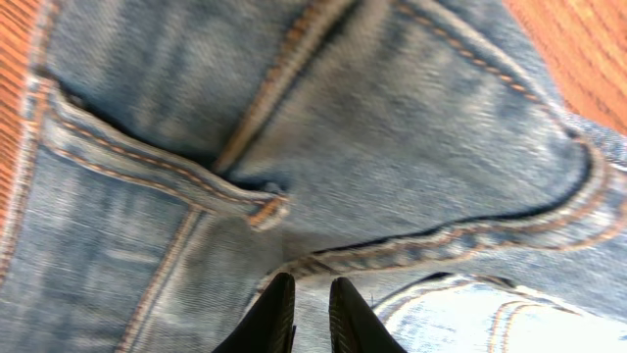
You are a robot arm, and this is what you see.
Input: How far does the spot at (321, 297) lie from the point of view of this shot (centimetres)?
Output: around 14.4 centimetres
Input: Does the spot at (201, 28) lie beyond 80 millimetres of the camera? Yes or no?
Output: yes
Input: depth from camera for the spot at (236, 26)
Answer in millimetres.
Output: around 114 millimetres
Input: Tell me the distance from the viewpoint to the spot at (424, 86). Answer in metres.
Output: around 0.123 metres
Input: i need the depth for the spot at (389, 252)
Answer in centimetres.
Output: around 14.1 centimetres
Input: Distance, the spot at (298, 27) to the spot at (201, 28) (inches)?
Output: around 1.4 inches
